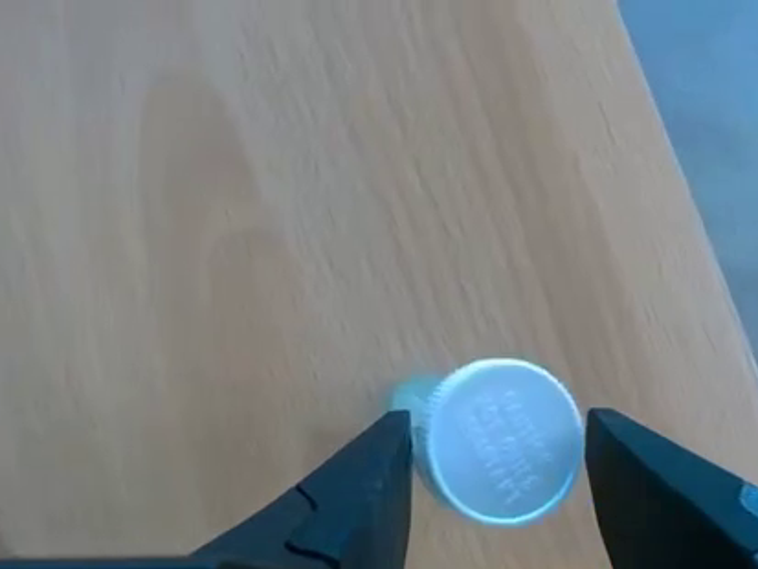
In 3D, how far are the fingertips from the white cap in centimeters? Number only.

1.0

